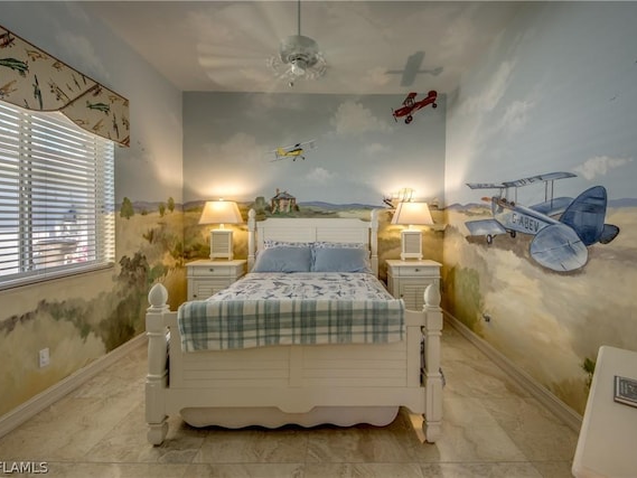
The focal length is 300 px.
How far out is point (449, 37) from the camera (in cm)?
256

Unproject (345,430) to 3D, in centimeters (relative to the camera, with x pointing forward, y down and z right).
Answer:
(176, 111, 16)

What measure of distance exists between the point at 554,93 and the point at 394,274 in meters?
2.10

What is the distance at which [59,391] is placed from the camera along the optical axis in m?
2.12

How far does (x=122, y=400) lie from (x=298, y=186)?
8.73ft

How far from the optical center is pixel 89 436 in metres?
1.76

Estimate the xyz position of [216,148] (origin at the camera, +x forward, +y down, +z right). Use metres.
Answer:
(3.79, -1.12, -1.26)

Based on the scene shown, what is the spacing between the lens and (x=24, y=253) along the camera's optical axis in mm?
1940

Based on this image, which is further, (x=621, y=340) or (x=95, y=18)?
(x=95, y=18)

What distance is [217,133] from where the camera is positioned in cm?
377

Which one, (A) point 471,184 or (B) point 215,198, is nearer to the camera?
(A) point 471,184

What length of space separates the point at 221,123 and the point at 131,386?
2.92 metres

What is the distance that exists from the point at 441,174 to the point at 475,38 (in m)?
1.49

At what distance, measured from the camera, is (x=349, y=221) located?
12.1 ft

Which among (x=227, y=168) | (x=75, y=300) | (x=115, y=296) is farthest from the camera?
(x=227, y=168)

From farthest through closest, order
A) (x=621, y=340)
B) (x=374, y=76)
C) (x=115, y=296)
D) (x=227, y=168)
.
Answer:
(x=227, y=168)
(x=374, y=76)
(x=115, y=296)
(x=621, y=340)

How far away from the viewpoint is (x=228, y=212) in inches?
142

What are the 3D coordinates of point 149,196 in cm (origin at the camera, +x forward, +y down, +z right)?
(318, -44, -174)

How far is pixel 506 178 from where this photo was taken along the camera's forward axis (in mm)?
2491

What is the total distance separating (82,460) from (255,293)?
1.29 meters

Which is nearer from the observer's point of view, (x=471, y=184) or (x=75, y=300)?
(x=75, y=300)

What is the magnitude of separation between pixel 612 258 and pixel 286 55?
93.8 inches

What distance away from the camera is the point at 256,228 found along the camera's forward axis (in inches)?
148
